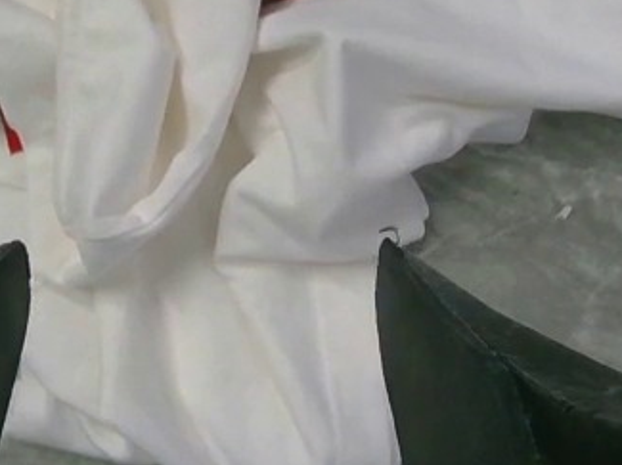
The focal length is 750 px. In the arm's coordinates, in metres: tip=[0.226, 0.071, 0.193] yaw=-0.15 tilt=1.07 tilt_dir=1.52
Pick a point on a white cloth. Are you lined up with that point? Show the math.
White cloth: at (203, 188)
Where the gripper would land, going straight down: (291, 290)
Gap right in the image ≈ -0.035 m
Gap up in the image ≈ 0.042 m
Image right, in the arm's axes = (cos(yaw), sin(yaw)) = (cos(-0.15), sin(-0.15)) = (0.989, -0.149)
Image up, in the arm's axes = (-sin(yaw), cos(yaw)) = (0.149, 0.989)
Move = gap right * image right + gap up * image up = -0.035 * (0.989, -0.149) + 0.042 * (0.149, 0.989) = (-0.028, 0.047) m
Target = tip + move = (0.226, 0.071) + (-0.028, 0.047) = (0.198, 0.118) m
Distance to move = sqrt((-0.028)^2 + 0.047^2) = 0.055 m
Lined up (within 0.02 m)? 0.055 >= 0.02, so no
